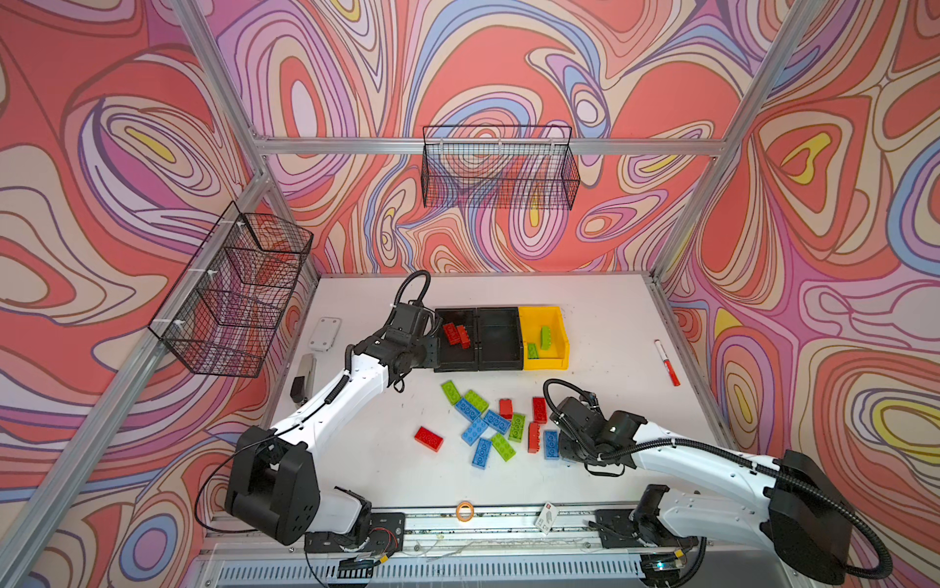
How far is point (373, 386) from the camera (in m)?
0.556
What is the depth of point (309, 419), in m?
0.462
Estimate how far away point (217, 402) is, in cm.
79.6
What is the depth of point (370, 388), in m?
0.549
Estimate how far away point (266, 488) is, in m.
0.435
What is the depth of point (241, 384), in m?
0.884
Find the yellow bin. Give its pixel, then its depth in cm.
(532, 320), 107.8 cm
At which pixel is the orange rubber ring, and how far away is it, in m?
(464, 503), 0.771 m
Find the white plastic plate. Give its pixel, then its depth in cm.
(326, 330), 107.3 cm
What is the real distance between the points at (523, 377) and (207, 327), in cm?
73.7
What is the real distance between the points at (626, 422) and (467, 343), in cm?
52.3
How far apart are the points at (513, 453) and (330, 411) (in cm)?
51.7
